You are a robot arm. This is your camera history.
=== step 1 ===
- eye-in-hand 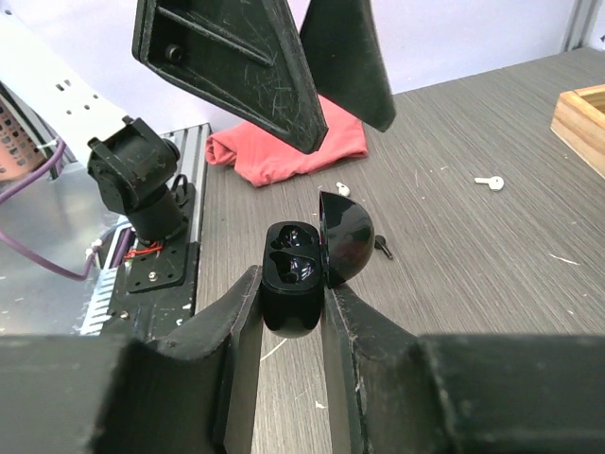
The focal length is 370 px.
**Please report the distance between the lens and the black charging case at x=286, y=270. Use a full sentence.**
Measured from the camera, the black charging case at x=286, y=270 is 128 mm away.

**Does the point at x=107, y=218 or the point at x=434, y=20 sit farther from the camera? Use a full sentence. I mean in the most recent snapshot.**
Between the point at x=107, y=218 and the point at x=434, y=20, the greater distance from the camera belongs to the point at x=434, y=20.

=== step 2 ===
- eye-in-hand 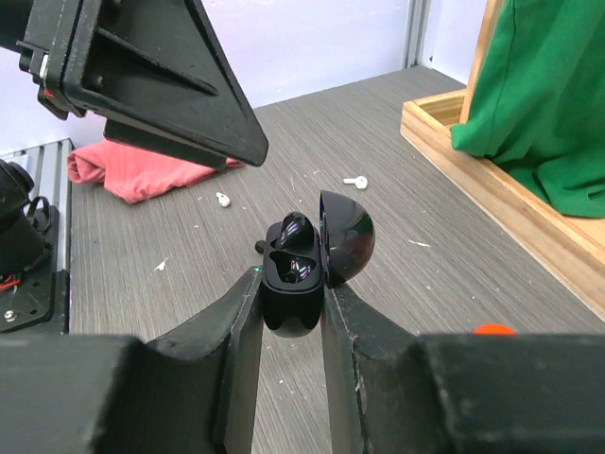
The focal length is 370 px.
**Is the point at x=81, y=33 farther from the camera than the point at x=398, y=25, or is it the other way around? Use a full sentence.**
Depth comparison of the point at x=81, y=33 and the point at x=398, y=25: the farther is the point at x=398, y=25.

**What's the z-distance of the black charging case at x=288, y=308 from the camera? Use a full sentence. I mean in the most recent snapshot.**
As far as I can tell, the black charging case at x=288, y=308 is 122 mm from the camera.

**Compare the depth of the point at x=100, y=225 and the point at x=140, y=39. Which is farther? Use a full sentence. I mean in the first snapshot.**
Ranking the point at x=100, y=225 and the point at x=140, y=39 by depth, the farther comes out as the point at x=100, y=225.

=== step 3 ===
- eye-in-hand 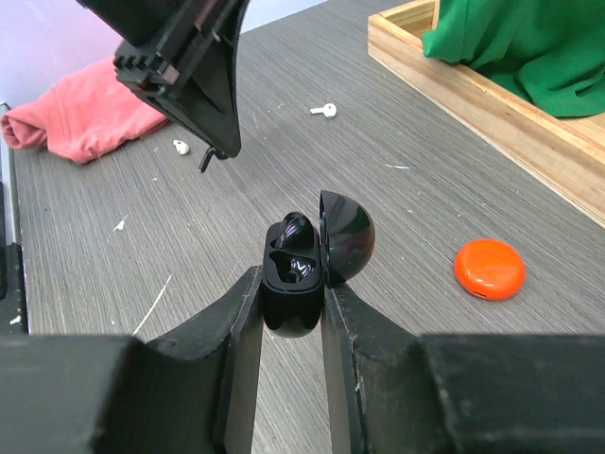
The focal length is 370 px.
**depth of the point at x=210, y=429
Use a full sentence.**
From where the picture was taken, the point at x=210, y=429 is about 66 mm away.

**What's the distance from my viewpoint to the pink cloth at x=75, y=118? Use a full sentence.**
The pink cloth at x=75, y=118 is at a depth of 472 mm.

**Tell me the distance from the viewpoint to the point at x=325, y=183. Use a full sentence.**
Relative to the camera, the point at x=325, y=183 sits at a depth of 379 mm.

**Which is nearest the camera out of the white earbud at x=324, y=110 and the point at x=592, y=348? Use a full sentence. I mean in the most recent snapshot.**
In the depth comparison of the white earbud at x=324, y=110 and the point at x=592, y=348, the closer one is the point at x=592, y=348.

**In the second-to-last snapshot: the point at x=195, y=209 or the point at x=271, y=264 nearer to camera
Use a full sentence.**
Out of the point at x=195, y=209 and the point at x=271, y=264, closest to the camera is the point at x=271, y=264.

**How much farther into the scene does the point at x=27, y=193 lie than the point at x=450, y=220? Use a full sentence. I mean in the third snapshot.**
The depth of the point at x=27, y=193 minus the depth of the point at x=450, y=220 comes out to 107 mm.

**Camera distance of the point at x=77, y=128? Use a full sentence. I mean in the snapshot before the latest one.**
The point at x=77, y=128 has a depth from the camera of 656 mm.

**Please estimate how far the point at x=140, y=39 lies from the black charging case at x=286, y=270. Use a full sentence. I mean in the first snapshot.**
The direct distance between the point at x=140, y=39 and the black charging case at x=286, y=270 works out to 111 mm.

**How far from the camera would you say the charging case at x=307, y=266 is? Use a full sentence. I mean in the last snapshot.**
The distance between the camera and the charging case at x=307, y=266 comes out to 123 mm.

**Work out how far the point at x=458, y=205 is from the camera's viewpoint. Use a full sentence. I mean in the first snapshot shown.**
As far as I can tell, the point at x=458, y=205 is 435 mm from the camera.

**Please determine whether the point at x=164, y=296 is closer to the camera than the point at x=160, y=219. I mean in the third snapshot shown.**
yes

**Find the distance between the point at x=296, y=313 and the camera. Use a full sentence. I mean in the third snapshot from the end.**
The point at x=296, y=313 appears at a camera distance of 121 mm.

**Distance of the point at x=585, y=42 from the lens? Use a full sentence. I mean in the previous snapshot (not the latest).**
The depth of the point at x=585, y=42 is 303 mm.

